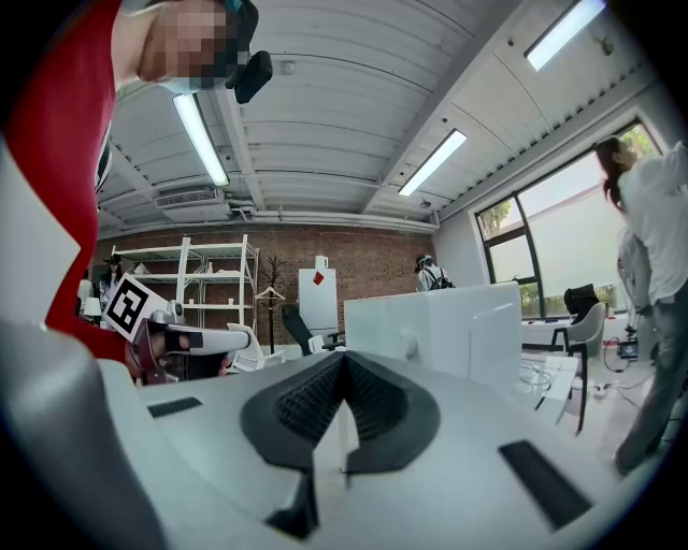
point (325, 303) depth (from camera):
215 cm.
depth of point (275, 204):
276 cm.
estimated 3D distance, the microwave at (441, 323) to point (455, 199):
371 cm.
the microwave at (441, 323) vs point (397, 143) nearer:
The microwave at (441, 323).
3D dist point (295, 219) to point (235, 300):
169 cm.
